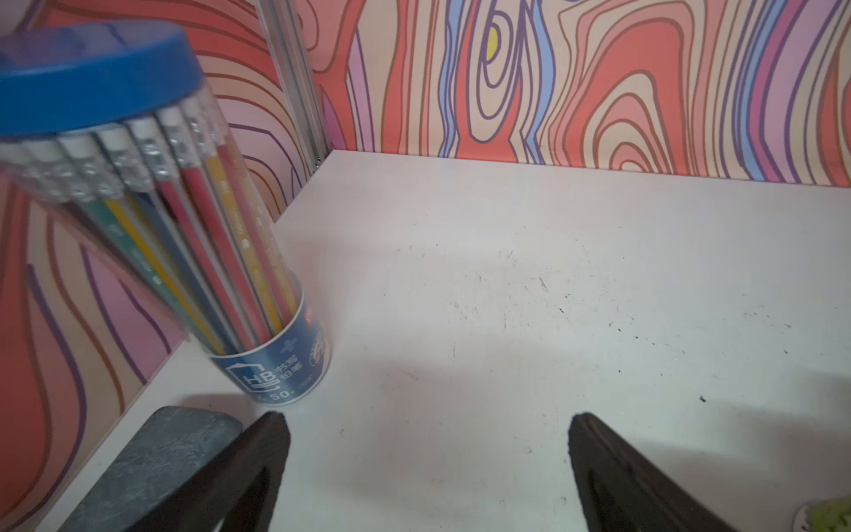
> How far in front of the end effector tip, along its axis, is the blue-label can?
8 cm
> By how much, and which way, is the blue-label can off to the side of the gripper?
9 cm to the left
